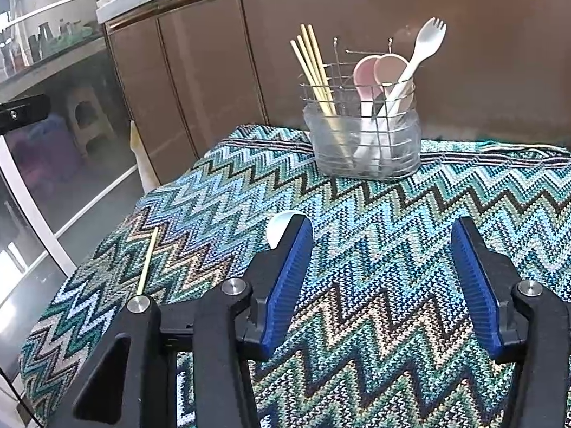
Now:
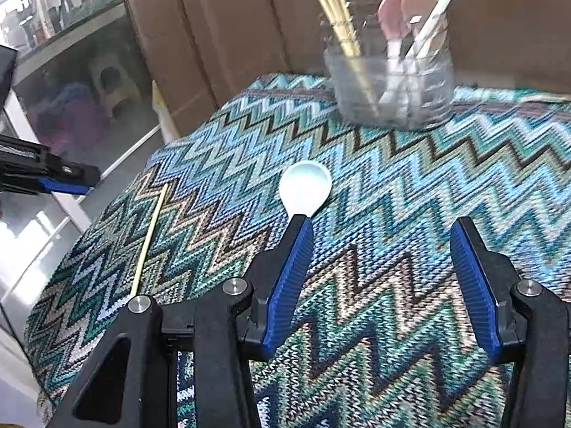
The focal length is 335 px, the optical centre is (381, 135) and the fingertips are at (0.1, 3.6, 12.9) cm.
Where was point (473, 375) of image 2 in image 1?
[446, 387]
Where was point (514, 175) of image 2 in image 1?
[476, 218]
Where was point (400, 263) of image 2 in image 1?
[377, 297]
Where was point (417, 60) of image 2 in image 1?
[388, 119]
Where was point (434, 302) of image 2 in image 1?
[409, 328]
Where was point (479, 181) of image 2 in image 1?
[445, 225]
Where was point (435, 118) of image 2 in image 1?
[404, 170]
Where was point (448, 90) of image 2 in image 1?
[415, 144]
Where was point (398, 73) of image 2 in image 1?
[371, 131]
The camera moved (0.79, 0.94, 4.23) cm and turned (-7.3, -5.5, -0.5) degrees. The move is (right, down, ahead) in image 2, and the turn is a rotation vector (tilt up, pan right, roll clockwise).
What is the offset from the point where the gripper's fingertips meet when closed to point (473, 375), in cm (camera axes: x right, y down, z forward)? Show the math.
Same point in image 1: (446, 387)
Lens distortion: too large to triangulate
Depth ~ 15.9 cm
Right of the camera ~ 5.6 cm
Down from the camera ~ 14.6 cm
From the fingertips = (right, down, depth) - fingertips = (5.6, 14.6, 15.9) - (0.1, 3.6, 12.9) = (5.5, 11.0, 3.0) cm
Between the fingers? no
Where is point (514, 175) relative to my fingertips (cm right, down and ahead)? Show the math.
Same point in image 1: (476, 218)
Lens distortion: small
Corrected for the turn = (476, 218) rotated by (7.3, 5.5, 0.5) degrees = (509, 177)
Disparity in x = 509 - 514 = -5 px, too small to triangulate
Depth ~ 29.4 cm
Right of the camera ~ 12.4 cm
Down from the camera ~ 3.7 cm
From the fingertips = (right, down, depth) - fingertips = (12.4, 3.7, 29.4) - (0.1, 3.6, 12.9) = (12.3, 0.1, 16.5) cm
Between the fingers? no
